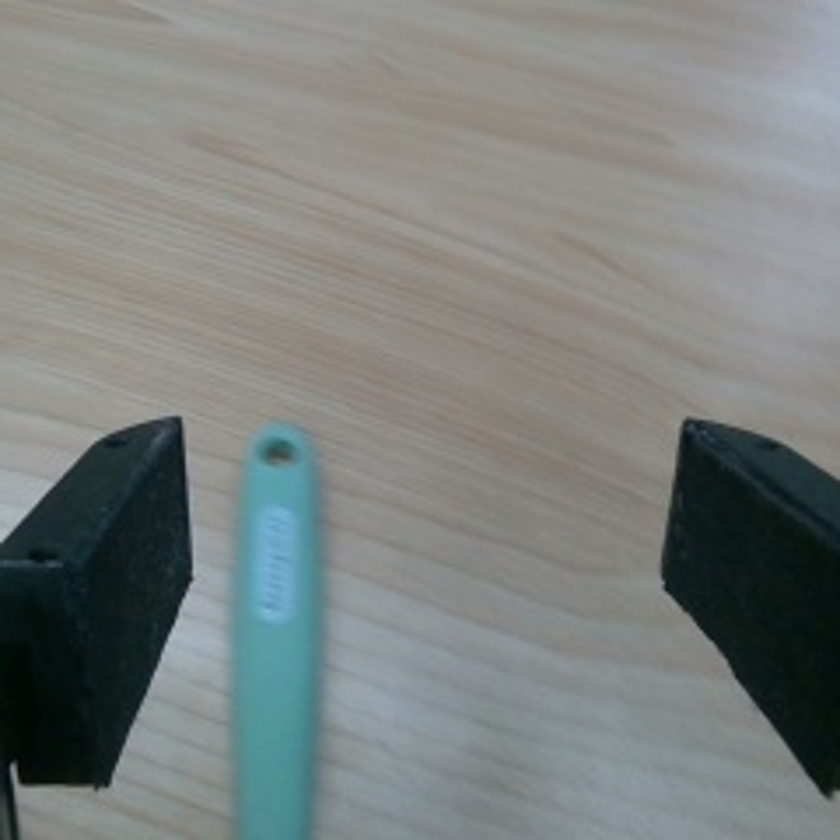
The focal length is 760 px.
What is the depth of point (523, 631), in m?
0.157
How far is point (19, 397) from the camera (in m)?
0.180
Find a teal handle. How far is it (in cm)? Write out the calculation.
Position in the image: (278, 558)
Edges: (236, 631), (320, 631)
Span in the image = 320 - 236 = 84 px
Real span ≈ 1.6 cm
Depth = focal length · real span / span in the image = 760 · 1.6 / 84 = 14.5 cm
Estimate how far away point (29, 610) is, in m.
0.065
